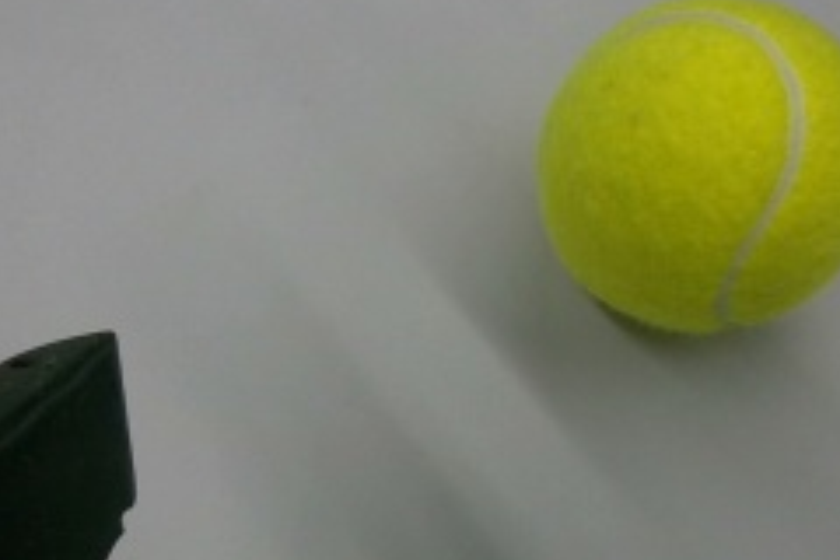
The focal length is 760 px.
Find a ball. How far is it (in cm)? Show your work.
Pixel: (712, 159)
Endpoints: (586, 288), (834, 40)
Span in the image = √((834 − 586)² + (288 − 40)²) = 351 px
Physical span ≈ 6.1 cm
Depth = focal length × physical span / span in the image = 760 × 6.1 / 351 = 13.2 cm
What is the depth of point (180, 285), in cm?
18.1
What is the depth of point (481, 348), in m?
0.176
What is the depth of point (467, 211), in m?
0.189
